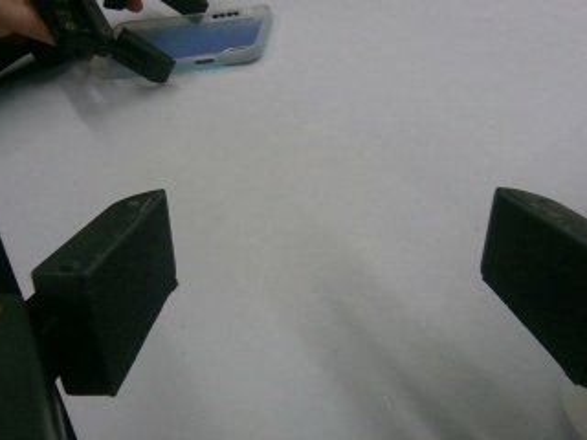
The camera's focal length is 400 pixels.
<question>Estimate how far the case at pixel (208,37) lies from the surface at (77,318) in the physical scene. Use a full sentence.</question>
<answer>Measured point to point, the surface at (77,318) and the case at pixel (208,37) are 31.1 centimeters apart.</answer>
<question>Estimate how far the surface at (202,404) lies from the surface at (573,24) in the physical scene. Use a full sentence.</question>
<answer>A straight line from the surface at (573,24) to the surface at (202,404) would be 31.9 centimeters long.</answer>
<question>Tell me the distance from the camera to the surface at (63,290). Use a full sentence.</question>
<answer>Seen from the camera, the surface at (63,290) lies at a depth of 6.6 centimeters.</answer>
